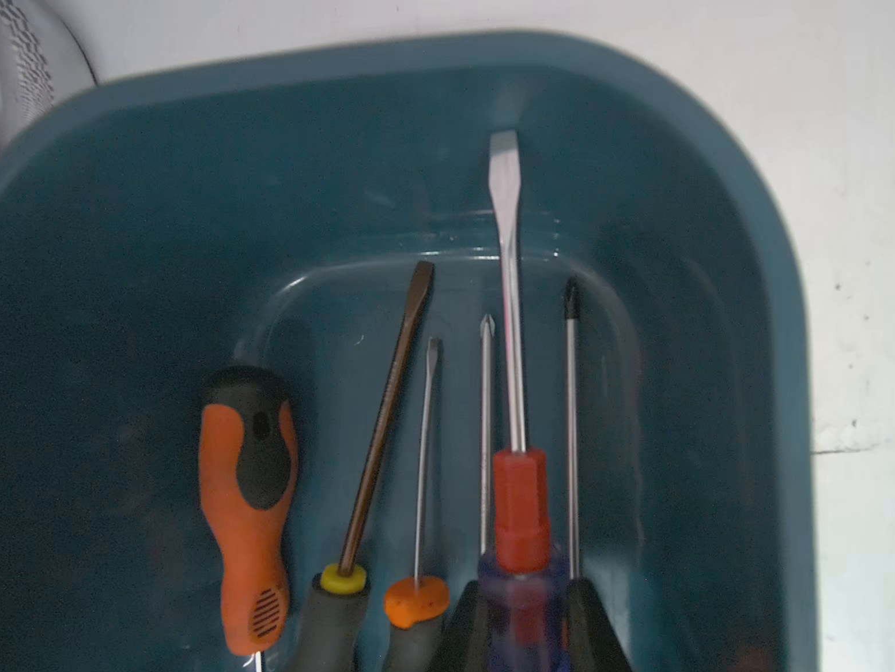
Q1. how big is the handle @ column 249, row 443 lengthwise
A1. 0.085 m.

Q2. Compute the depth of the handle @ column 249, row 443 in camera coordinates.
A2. 0.117 m.

